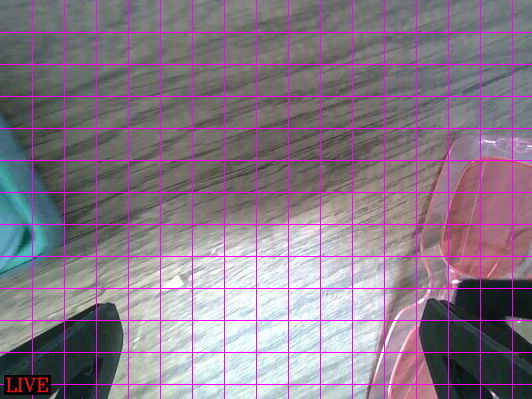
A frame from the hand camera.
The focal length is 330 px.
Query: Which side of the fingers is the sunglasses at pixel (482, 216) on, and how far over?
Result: Right 10.6 cm.
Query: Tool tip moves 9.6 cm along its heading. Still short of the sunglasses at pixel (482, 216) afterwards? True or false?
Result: False.
